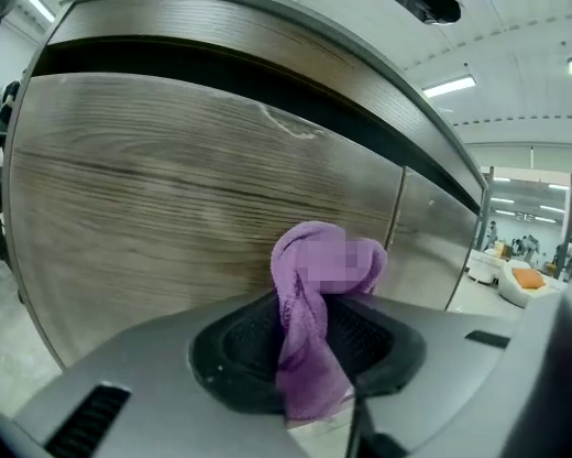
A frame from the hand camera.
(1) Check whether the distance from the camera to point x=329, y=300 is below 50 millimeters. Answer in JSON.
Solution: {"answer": false}
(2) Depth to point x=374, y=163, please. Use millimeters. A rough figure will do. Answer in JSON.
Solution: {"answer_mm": 126}
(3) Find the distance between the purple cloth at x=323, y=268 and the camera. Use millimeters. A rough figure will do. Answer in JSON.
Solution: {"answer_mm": 89}
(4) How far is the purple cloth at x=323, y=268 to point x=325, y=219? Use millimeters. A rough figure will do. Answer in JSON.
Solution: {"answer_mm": 47}
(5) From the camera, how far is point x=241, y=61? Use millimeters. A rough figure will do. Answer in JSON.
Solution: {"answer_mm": 75}
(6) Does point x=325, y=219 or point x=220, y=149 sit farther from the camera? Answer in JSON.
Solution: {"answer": "point x=325, y=219"}
